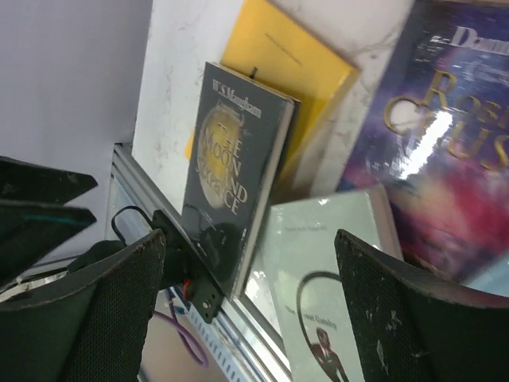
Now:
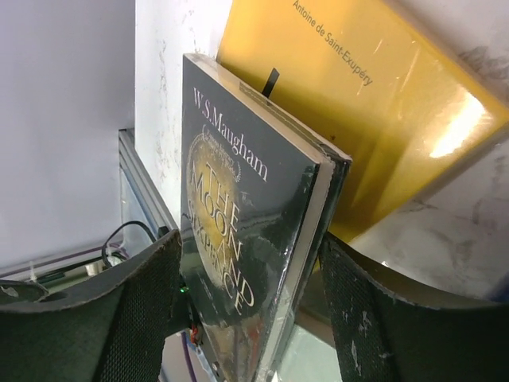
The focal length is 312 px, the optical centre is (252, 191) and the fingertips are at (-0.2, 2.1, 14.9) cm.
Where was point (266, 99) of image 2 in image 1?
[254, 80]
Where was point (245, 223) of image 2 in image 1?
[244, 148]
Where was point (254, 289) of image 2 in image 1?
[247, 188]
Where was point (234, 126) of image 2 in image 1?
[241, 94]
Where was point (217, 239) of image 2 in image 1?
[221, 171]
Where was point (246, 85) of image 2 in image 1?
[242, 75]
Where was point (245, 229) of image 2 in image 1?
[244, 152]
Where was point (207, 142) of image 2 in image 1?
[220, 110]
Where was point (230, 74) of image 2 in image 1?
[233, 70]
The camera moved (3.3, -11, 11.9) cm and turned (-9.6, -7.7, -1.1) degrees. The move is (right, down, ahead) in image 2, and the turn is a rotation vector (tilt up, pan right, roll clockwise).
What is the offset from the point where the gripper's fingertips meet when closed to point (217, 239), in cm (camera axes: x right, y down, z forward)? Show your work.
Same point in image 1: (221, 171)
Lens distortion: small
Without the rotation = (221, 171) rotated by (9.6, 7.7, 1.1) degrees = (264, 117)
Disparity in y = 117 - 239 = -122 px
Pixels from centre = 117 - 191 = -74 px
Depth = (focal length × move down - pixels from centre × move ahead) / disparity = (312 × (-11) - (-74) × 11.9) / (-122) = (-3432 - (-880.6)) / (-122) = -2551.4 / (-122) = 20.9 cm
Right of the camera = (x - centre x) × depth / focal length = (217 - 252) × 20.9 / 312 = -2.3 cm
Down from the camera = (y - centre y) × depth / focal length = (239 - 191) × 20.9 / 312 = 3.2 cm
Offset = (right, down, depth) - fingertips = (-2.3, 3.2, 20.9) - (-0.2, 2.1, 14.9) = (-2.1, 1.1, 6.0) cm
Between the fingers? no
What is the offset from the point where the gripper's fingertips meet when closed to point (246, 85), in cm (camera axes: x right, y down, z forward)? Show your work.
Same point in image 1: (242, 75)
Lens distortion: small
Without the rotation = (242, 75) rotated by (9.6, 7.7, 1.1) degrees = (288, 10)
Disparity in y = 10 - 85 = -75 px
Pixels from centre = 10 - 191 = -181 px
Depth = (focal length × move down - pixels from centre × move ahead) / disparity = (312 × (-11) - (-181) × 11.9) / (-75) = (-3432 - (-2153.9)) / (-75) = -1278.1 / (-75) = 17.0 cm
Right of the camera = (x - centre x) × depth / focal length = (246 - 252) × 17.0 / 312 = -0.3 cm
Down from the camera = (y - centre y) × depth / focal length = (85 - 191) × 17.0 / 312 = -5.8 cm
Offset = (right, down, depth) - fingertips = (-0.3, -5.8, 17.0) - (-0.2, 2.1, 14.9) = (-0.1, -7.9, 2.1) cm
Between the fingers? no
